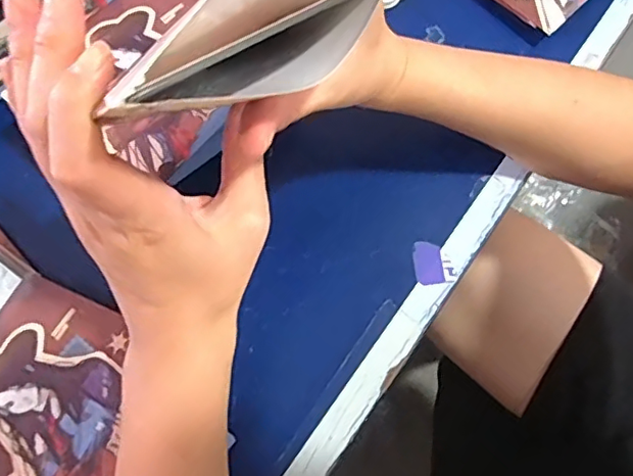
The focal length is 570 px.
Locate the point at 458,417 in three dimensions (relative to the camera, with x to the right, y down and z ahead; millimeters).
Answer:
(144, 173, 577)

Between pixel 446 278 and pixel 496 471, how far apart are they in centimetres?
31.1

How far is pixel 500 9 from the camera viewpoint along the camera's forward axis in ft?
1.211

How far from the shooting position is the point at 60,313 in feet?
1.139

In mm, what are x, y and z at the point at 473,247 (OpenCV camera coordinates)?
(96, 5, 338)

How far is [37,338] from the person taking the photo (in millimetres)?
344

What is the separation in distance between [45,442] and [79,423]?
0.018m

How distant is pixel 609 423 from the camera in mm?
423

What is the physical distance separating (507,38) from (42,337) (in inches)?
13.53

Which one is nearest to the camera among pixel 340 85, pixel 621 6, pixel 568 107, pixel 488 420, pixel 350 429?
pixel 340 85

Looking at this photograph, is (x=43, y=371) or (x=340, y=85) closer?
(x=340, y=85)

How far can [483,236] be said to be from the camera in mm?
340

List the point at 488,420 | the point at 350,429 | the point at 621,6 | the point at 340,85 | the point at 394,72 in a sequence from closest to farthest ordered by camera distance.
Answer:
the point at 340,85
the point at 394,72
the point at 350,429
the point at 621,6
the point at 488,420

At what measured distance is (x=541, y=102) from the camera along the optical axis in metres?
0.290

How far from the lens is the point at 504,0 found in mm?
365

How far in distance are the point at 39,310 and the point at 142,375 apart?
0.376 feet

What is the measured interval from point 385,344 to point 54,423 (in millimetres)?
175

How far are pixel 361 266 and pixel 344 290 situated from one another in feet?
0.058

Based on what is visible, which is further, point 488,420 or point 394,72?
point 488,420

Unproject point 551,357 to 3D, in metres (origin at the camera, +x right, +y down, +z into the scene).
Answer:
(0.190, 0.094, 0.450)

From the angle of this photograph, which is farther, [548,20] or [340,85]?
[548,20]

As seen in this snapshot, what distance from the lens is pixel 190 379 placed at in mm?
265

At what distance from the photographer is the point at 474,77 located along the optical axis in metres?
0.284
